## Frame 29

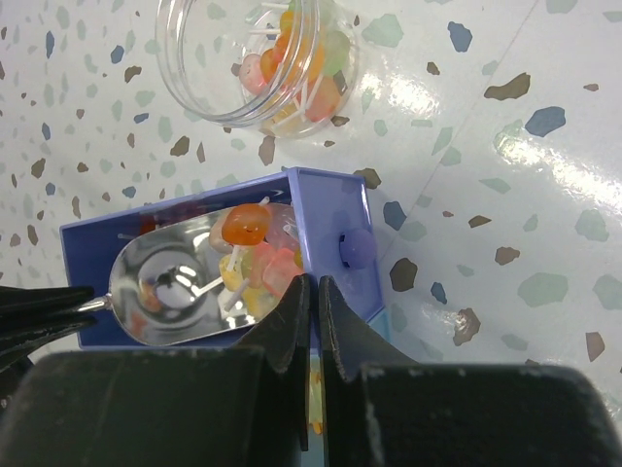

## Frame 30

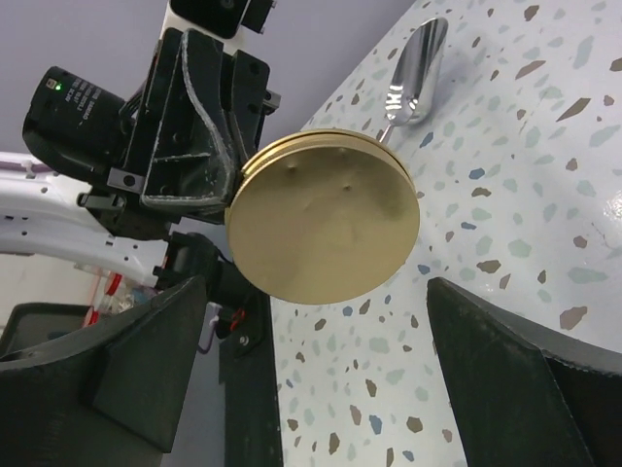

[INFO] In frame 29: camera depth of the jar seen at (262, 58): 20.7cm
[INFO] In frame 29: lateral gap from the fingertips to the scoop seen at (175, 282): left 7.5cm
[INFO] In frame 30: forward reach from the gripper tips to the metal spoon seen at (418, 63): 32.9cm
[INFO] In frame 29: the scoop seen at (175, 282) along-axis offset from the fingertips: 3.1cm
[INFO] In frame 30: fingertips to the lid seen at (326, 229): 2.4cm
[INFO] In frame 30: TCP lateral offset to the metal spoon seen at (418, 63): right 10.9cm
